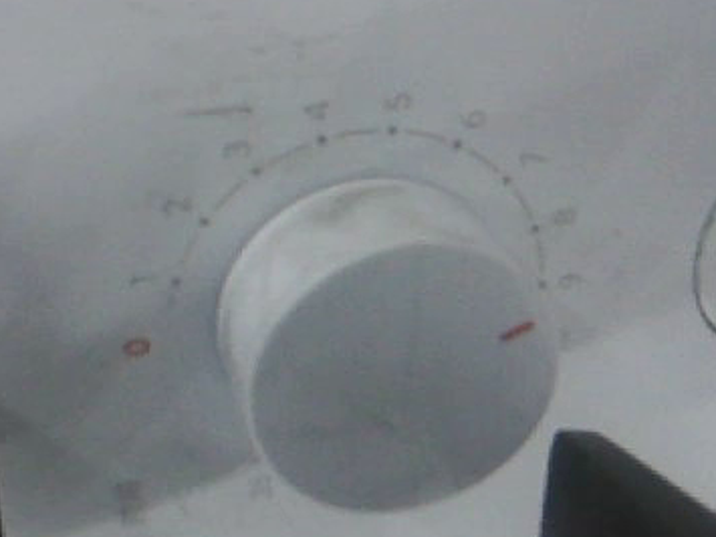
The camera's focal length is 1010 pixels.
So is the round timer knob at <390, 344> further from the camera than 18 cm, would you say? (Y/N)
N
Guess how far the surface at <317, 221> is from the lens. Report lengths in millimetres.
113 mm
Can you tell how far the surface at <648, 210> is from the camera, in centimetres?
13.2 cm
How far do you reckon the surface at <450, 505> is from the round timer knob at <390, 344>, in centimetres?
4.5 cm
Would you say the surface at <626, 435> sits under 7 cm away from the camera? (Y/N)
N
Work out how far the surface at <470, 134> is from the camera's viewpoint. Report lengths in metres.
0.120 m
